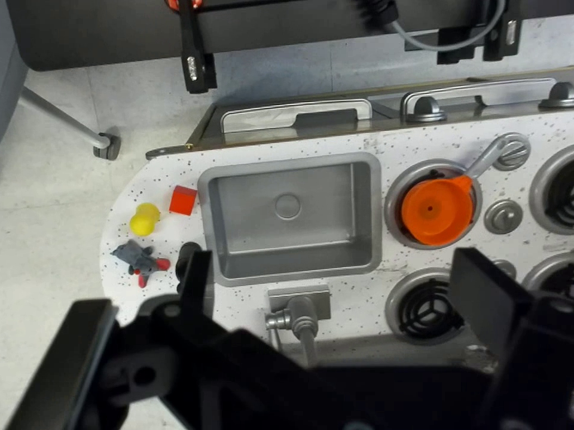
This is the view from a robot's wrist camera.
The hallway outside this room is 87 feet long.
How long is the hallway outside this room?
The hallway is 87 feet long.
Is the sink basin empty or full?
Empty
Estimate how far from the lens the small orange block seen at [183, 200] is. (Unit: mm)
569
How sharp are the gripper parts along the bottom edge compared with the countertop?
The gripper parts look blurrier than the countertop, which is fairly sharp.
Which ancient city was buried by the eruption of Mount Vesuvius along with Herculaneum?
Pompeii
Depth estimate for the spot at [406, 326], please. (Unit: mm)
680
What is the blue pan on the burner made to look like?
The pan is orange, not blue.
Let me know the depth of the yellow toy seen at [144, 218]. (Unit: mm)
598
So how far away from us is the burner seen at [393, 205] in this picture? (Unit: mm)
627
